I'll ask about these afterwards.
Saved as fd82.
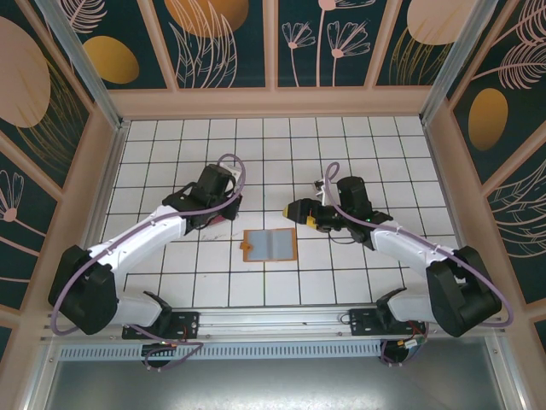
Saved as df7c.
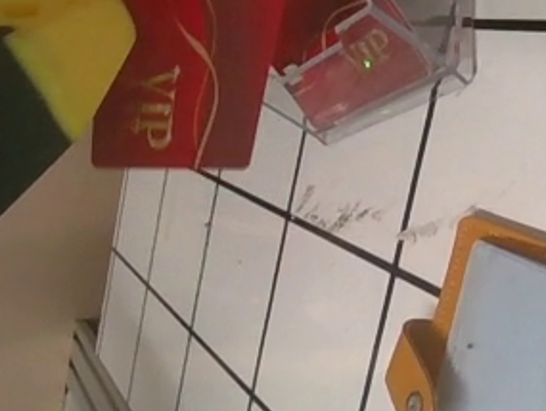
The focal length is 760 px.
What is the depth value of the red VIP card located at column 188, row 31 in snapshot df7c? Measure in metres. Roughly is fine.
0.23
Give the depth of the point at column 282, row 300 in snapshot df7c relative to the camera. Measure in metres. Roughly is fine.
0.39
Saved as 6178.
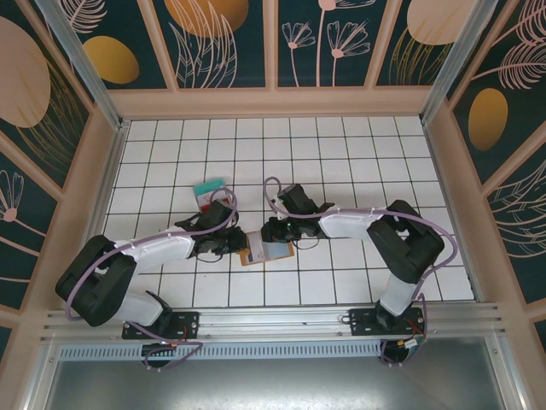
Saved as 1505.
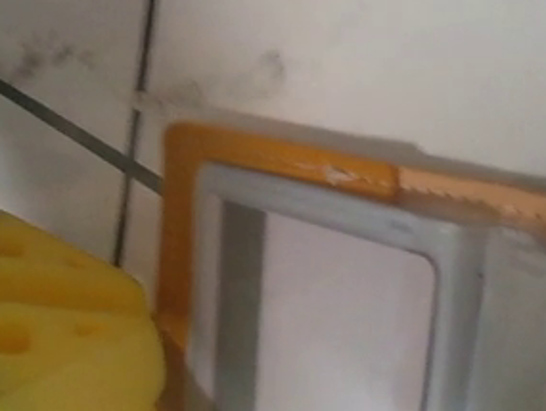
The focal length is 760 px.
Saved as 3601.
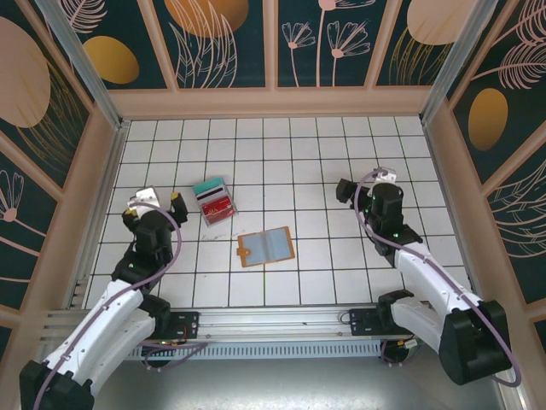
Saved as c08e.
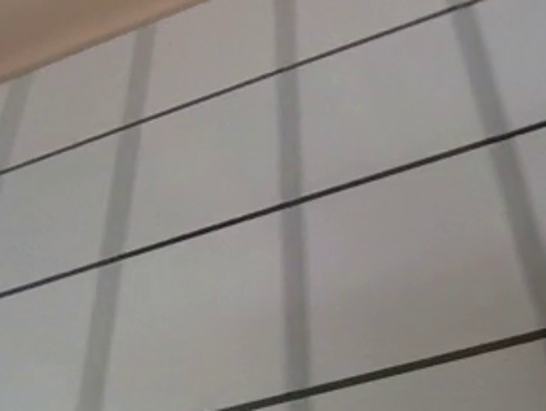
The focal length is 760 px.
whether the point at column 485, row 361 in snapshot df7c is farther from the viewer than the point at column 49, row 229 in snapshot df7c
No
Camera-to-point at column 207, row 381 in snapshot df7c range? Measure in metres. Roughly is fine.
0.46
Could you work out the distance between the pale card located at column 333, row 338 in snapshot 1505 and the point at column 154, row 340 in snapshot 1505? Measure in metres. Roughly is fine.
0.04
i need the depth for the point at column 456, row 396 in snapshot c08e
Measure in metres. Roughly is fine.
0.26
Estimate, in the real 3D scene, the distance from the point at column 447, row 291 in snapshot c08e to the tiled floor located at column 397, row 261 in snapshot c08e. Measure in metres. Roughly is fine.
0.03
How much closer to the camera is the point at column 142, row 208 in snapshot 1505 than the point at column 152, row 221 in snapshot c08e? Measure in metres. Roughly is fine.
0.22
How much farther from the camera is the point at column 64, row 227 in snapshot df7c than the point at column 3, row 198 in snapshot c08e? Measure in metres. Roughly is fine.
0.27
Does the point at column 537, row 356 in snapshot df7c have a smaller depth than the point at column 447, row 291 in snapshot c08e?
Yes
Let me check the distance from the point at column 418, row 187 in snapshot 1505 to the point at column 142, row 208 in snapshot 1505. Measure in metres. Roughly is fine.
0.07
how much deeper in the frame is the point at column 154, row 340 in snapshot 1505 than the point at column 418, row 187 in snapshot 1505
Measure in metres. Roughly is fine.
0.02
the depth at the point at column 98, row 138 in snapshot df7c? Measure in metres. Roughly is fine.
0.24
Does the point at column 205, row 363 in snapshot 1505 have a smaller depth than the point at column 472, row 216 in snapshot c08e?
Yes
